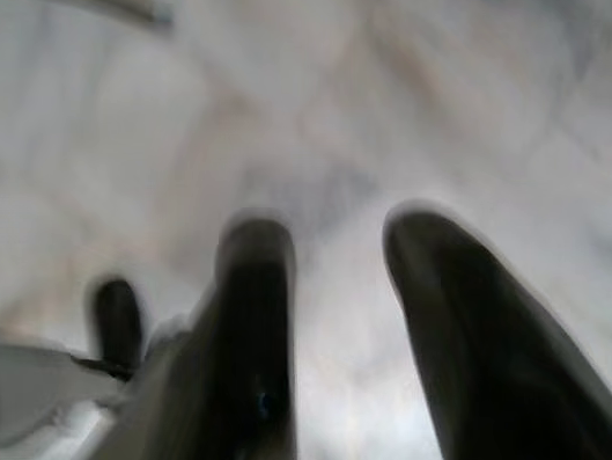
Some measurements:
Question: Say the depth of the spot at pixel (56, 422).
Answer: 36.8cm

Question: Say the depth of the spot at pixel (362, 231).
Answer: 65.6cm

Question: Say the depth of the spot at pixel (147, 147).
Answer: 64.0cm

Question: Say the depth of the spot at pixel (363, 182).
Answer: 65.6cm

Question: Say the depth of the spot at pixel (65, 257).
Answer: 63.4cm

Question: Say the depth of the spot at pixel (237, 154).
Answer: 64.7cm

